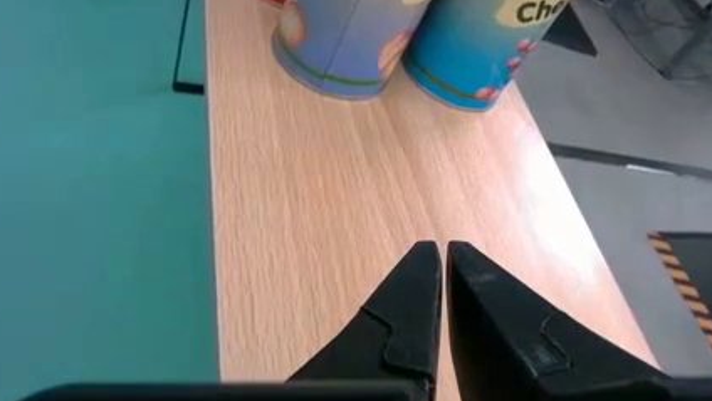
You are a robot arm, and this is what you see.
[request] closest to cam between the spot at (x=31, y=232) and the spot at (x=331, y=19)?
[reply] The spot at (x=331, y=19).
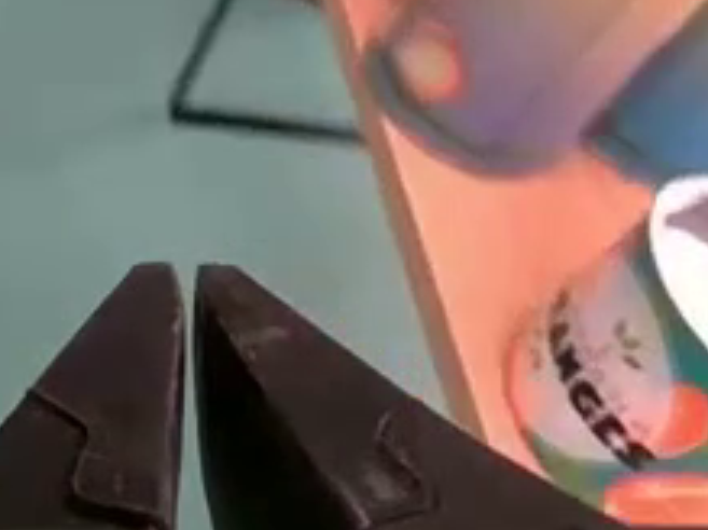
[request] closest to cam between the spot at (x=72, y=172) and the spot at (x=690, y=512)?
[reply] The spot at (x=690, y=512).
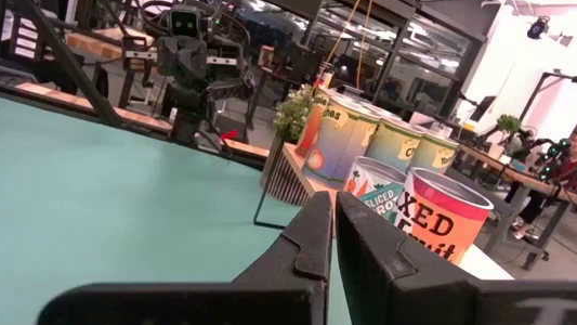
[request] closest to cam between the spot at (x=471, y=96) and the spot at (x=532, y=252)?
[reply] The spot at (x=532, y=252).
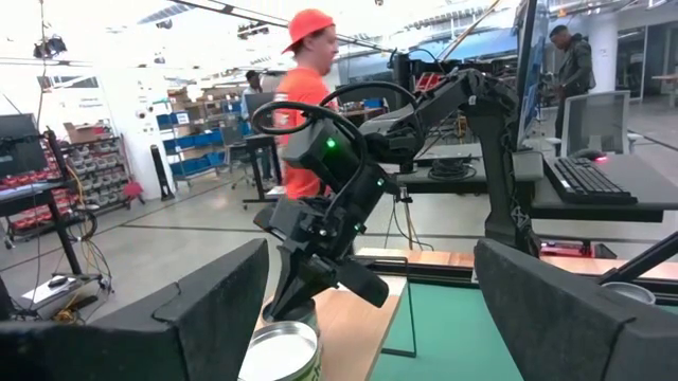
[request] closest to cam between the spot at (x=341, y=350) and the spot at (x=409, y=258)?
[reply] The spot at (x=341, y=350).
